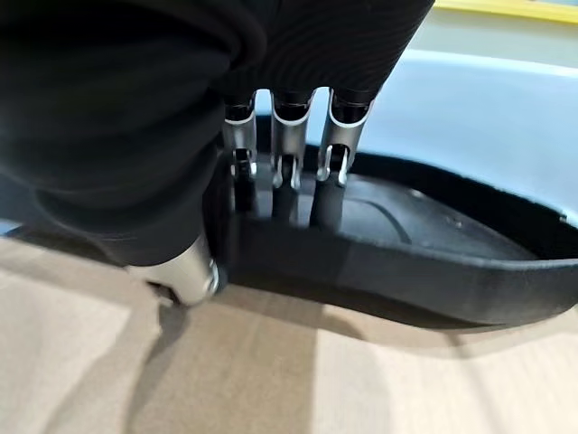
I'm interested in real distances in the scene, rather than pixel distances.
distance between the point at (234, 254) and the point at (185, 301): 3 cm
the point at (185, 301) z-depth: 11 cm
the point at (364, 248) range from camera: 11 cm
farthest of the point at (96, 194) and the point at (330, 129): the point at (330, 129)
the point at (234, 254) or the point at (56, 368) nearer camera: the point at (234, 254)
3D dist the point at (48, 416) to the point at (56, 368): 2 cm
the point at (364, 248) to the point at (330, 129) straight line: 6 cm
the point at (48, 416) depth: 13 cm
